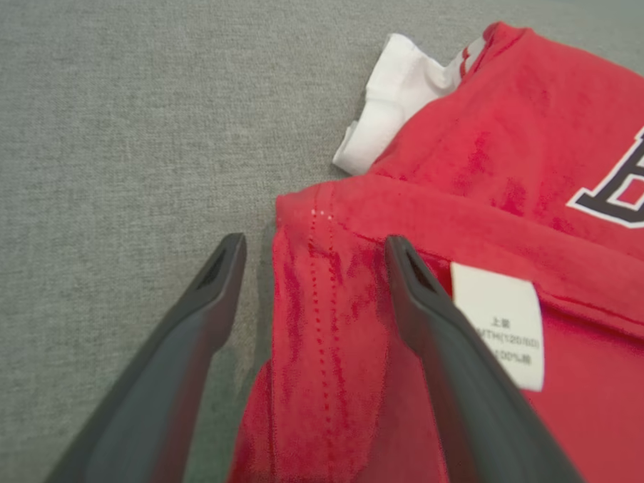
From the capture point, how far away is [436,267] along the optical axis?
109 mm

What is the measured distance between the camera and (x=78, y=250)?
11.0cm

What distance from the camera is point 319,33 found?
0.18 meters

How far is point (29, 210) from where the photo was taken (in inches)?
4.34

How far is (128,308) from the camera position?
0.11 m

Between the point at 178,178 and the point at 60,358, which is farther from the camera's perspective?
the point at 178,178

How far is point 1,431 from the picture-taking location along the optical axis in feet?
0.29

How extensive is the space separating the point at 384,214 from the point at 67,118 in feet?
0.41

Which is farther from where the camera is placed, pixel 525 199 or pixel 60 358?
pixel 525 199

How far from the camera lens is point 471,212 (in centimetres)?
11.6

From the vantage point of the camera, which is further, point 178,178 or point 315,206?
point 178,178

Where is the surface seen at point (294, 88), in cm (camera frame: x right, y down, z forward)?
(-1.3, -7.1, 15.7)

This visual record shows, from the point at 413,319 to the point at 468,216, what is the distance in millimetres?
49

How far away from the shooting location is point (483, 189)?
0.419 feet

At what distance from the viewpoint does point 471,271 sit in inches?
4.28

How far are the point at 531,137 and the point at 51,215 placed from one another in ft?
0.60

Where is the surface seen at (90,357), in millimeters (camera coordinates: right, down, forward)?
(-70, 36, 101)

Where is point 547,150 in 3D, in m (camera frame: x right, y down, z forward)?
(0.091, -0.037, 0.143)

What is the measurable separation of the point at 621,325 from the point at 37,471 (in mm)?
187

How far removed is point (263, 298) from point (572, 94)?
15.7 centimetres

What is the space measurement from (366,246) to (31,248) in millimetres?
109
